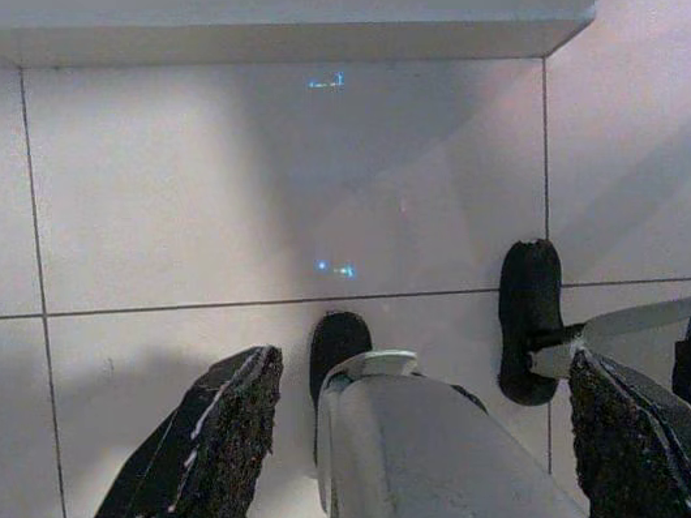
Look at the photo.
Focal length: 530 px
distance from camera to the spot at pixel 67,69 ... 576 millimetres.
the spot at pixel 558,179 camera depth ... 630 millimetres.
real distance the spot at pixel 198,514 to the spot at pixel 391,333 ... 550 millimetres.
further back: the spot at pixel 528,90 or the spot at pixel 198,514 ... The spot at pixel 528,90.
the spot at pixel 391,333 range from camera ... 617 millimetres.
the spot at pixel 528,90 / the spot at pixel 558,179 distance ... 111 millimetres.
